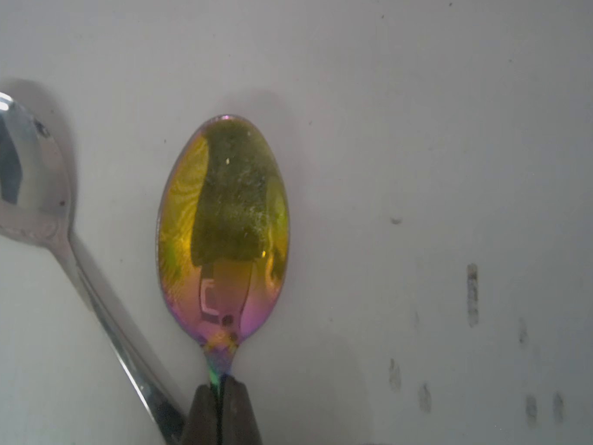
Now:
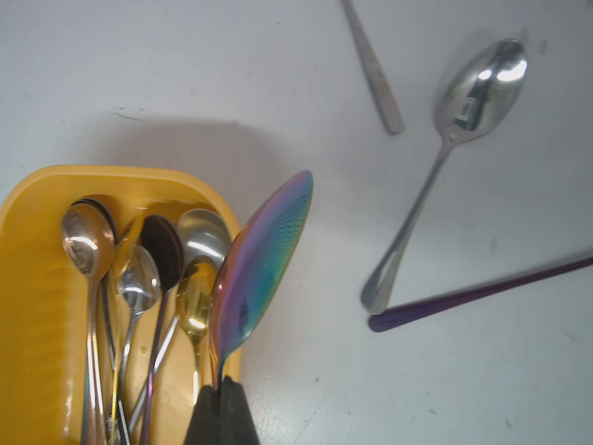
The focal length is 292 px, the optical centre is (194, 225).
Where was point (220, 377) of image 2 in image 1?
on the gripper
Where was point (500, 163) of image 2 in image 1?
out of view
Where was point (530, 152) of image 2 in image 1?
out of view
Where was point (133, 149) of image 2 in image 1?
out of view
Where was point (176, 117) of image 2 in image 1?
out of view
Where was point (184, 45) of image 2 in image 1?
out of view
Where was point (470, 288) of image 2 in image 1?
out of view
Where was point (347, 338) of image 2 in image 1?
out of view
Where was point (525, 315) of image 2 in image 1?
out of view
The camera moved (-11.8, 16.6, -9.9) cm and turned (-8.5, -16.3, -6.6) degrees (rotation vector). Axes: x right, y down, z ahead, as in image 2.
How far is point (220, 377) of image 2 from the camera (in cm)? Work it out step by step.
In image 1: it moves with the camera, so can't triangulate
Depth ≈ 9.3 cm
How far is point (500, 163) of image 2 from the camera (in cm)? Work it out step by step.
In image 1: out of view, so can't triangulate
Depth ≈ 18.7 cm
